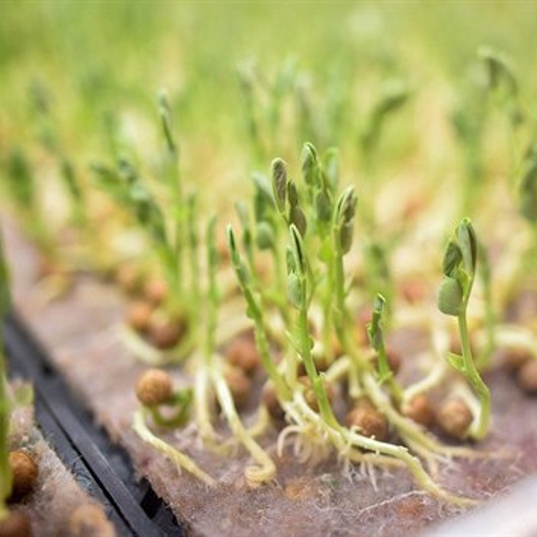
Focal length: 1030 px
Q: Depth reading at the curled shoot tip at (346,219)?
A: 21 cm.
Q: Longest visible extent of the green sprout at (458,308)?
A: 4 cm.
